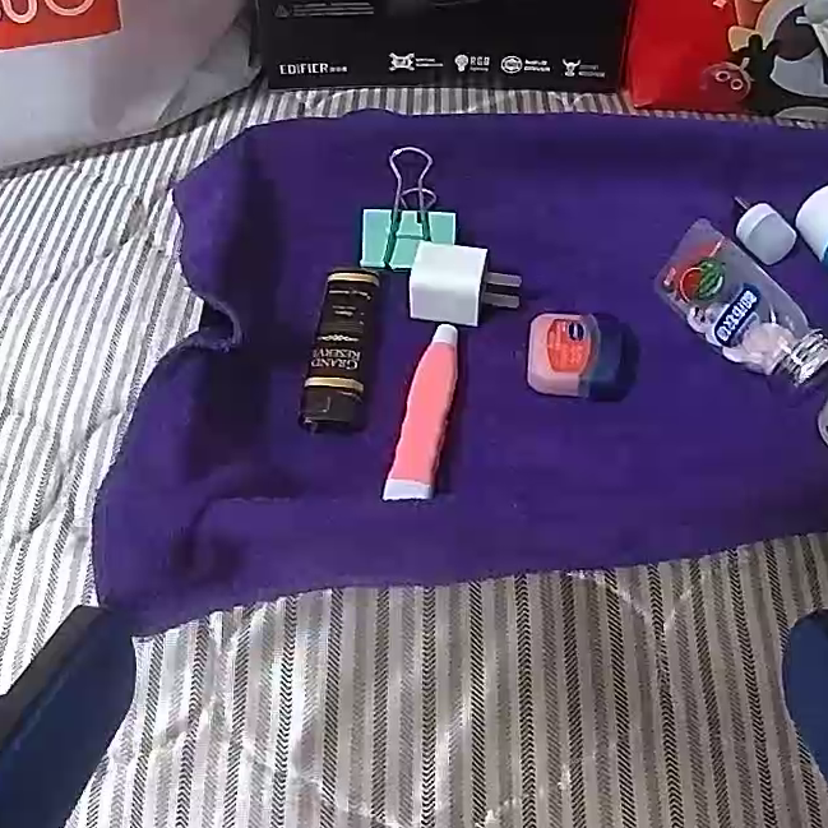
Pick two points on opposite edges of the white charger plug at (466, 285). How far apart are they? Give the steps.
Real size ≈ 4.6 cm
Opposite edges: (409, 281), (519, 290)
Apparent size = √((519 − 409)² + (290 − 281)²) = 110 px
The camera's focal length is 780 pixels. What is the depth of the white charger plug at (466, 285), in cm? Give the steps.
Depth = focal length × real size ÷ apparent size = 780 × 4.6 ÷ 110 = 32.6 cm
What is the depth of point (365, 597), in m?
0.263
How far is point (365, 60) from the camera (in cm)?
42.3
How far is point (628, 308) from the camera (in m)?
0.336
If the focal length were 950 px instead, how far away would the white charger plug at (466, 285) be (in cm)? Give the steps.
Depth = focal length × real size ÷ apparent size = 950 × 4.6 ÷ 110 = 39.7 cm
